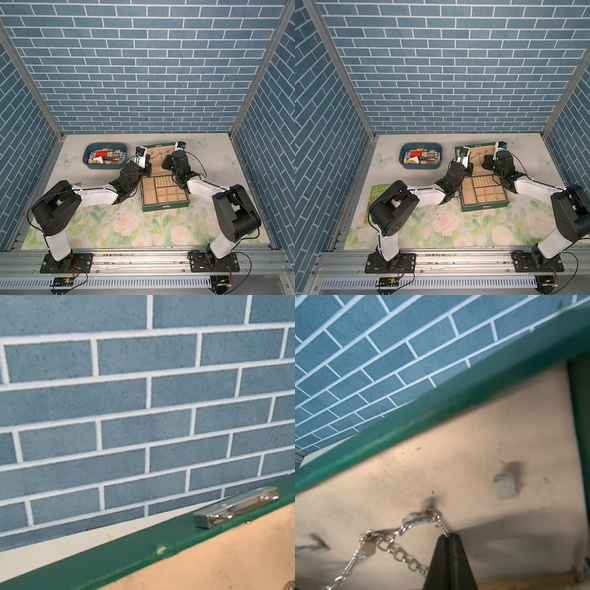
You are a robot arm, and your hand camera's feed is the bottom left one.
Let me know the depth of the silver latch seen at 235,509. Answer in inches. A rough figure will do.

5 in

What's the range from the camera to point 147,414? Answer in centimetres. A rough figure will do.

46 cm

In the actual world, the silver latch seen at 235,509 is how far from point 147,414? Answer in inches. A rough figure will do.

13 in

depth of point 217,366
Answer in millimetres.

473 mm

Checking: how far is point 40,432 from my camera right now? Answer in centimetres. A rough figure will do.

42 cm

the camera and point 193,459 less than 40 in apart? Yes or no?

yes

